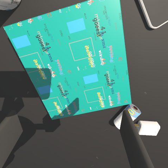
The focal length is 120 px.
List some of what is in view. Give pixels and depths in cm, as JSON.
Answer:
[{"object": "battery", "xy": [133, 113], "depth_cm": 21.4}, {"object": "charger", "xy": [147, 127], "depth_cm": 23.9}, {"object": "box", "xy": [75, 57], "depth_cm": 15.7}]

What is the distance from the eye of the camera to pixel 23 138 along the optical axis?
28.8 centimetres

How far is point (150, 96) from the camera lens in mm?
226

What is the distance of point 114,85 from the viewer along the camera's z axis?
175mm

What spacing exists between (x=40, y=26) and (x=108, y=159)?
343 millimetres

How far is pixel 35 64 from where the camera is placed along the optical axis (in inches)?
6.43

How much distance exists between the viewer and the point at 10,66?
0.20m

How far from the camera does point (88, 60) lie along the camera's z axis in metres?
0.16

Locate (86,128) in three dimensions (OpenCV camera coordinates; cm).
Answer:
(0.6, 9.8, 26.8)

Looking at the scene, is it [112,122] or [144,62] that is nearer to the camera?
[144,62]

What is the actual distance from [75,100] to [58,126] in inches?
4.37

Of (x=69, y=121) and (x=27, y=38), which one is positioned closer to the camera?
(x=27, y=38)

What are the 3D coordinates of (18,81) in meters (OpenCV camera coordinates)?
(-0.117, -0.004, 0.218)

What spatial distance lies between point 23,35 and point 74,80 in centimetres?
8.3

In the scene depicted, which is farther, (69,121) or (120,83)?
(69,121)

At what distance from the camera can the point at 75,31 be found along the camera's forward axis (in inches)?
5.63

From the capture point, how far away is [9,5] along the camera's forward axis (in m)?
0.15

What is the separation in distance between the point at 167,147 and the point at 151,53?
0.25m
